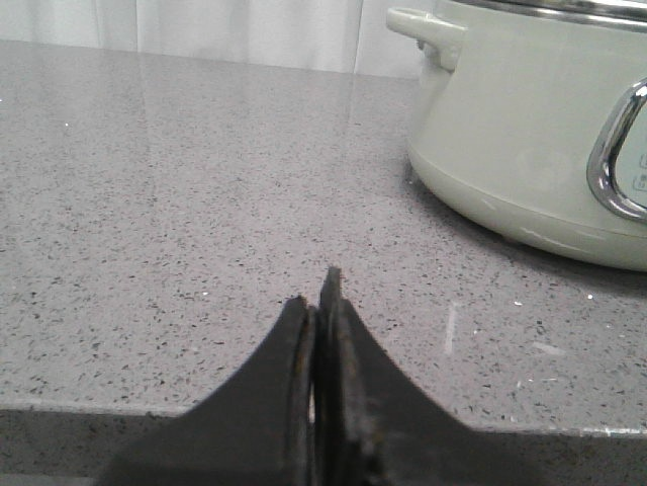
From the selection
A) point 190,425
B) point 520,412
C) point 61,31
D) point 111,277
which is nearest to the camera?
point 190,425

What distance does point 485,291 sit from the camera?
0.265 meters

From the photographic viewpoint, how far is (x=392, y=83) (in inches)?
28.58

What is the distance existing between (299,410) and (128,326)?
0.520 ft

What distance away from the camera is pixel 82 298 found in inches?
9.11

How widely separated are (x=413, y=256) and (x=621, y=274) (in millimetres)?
122

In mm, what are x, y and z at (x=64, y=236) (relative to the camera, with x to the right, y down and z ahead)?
(-145, 9, 278)

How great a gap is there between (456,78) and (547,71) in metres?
0.057

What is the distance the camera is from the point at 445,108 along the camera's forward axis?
307mm

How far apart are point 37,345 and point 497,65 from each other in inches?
10.15

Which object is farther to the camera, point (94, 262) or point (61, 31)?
point (61, 31)

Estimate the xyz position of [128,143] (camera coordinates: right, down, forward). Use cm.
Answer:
(-16.2, -6.4, 41.2)

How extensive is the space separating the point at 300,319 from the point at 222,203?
0.239 metres

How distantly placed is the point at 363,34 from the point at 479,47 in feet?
1.615

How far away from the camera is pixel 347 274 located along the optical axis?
0.876ft

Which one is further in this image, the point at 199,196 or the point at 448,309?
the point at 199,196

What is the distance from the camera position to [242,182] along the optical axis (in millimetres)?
363

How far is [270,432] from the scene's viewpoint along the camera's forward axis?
0.199 ft

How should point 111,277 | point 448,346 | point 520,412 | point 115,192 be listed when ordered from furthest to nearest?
point 115,192 → point 111,277 → point 448,346 → point 520,412

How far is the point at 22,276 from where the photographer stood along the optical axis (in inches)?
9.53

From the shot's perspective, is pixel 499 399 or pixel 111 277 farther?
pixel 111 277

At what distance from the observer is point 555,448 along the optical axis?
18.9cm

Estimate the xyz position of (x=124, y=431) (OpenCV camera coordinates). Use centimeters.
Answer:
(-7.2, 7.6, 18.1)
